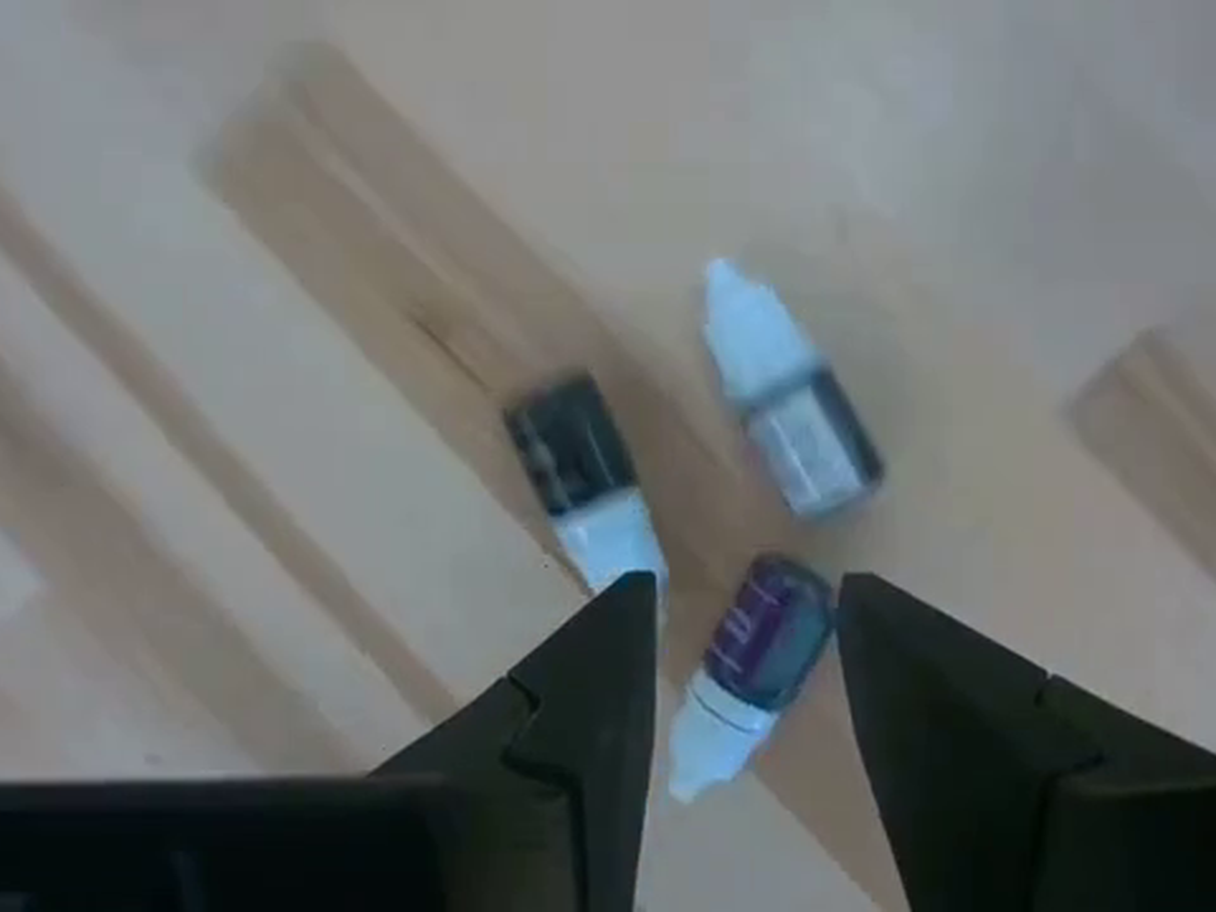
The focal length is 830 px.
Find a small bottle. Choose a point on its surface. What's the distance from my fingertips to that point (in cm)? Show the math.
Where the fingertips would meet: pixel (751, 602), depth ≈ 10.9 cm
Small bottle: pixel (779, 381), depth ≈ 14.1 cm
Forward = object depth - fingertip depth = 14.1 - 10.9 = 3.2 cm
Right of the fingertips ≈ 0.8 cm
Down from the fingertips ≈ -3.2 cm
Distance = √(forward² + right² + down²) = √(3.2² + 0.8² + (-3.2)²) = 4.6 cm
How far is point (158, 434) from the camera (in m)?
0.17
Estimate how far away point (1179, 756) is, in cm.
6.0
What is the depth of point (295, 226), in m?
0.17
